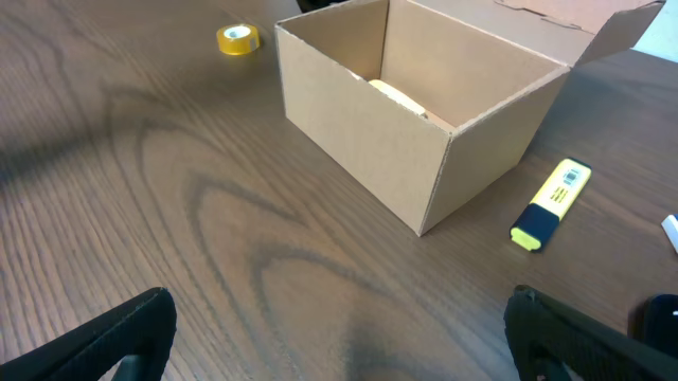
Q1. In a left-right flipped copy of this picture, which side would the yellow tape roll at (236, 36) be on relative to the lid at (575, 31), right or left? Answer in JSON.
A1. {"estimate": "right"}

Q2. A mislabeled point sits on the lid although it was supposed to mark the yellow tape roll. Is the mistake an offset to the right or left? Answer in JSON.
A2. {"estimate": "right"}

Q3. If a grayscale depth render shows close things white and distant things black, which would be blacker, the yellow tape roll or the lid? Answer in JSON.
A3. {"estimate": "the yellow tape roll"}

